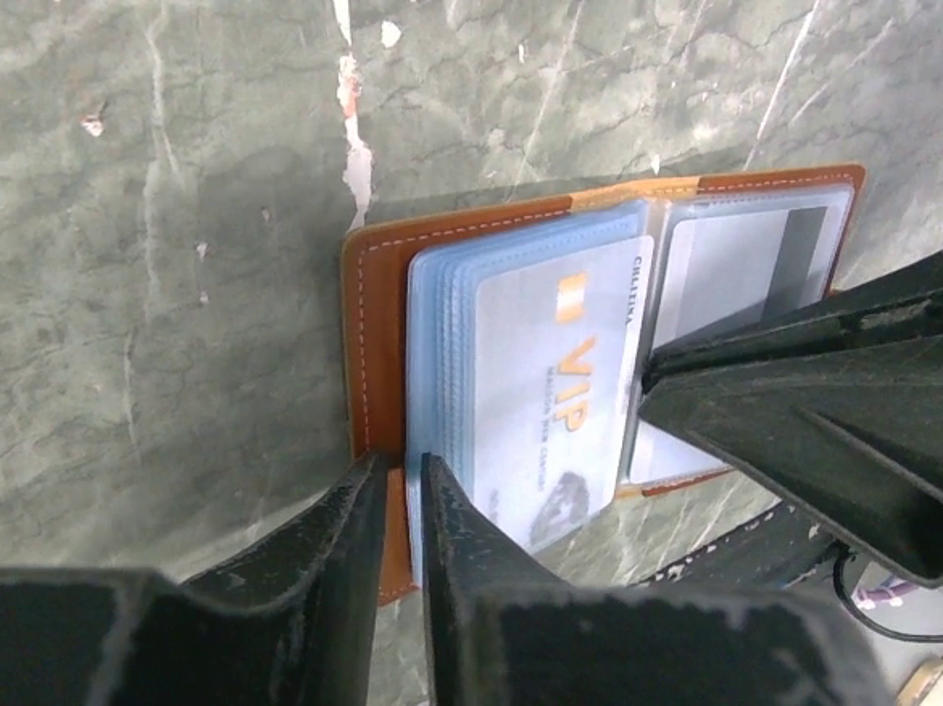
Input: Say whether the arm needs to shift left or right to align with the silver VIP card at 555,321.
Output: I'm going with right.
Input: Is the card holder at 381,253 located at the right of the gripper, in this picture? Reply YES or NO.
Output: NO
Input: How far forward along the gripper's pointing direction does the card holder at 381,253 sit relative to the gripper's fingertips? In mm, please.
Output: 18 mm along the approach axis.
Input: Estimate how much forward motion is left before the fingertips draw level with the silver VIP card at 555,321. In mm, please.
Output: The silver VIP card at 555,321 is 24 mm ahead.
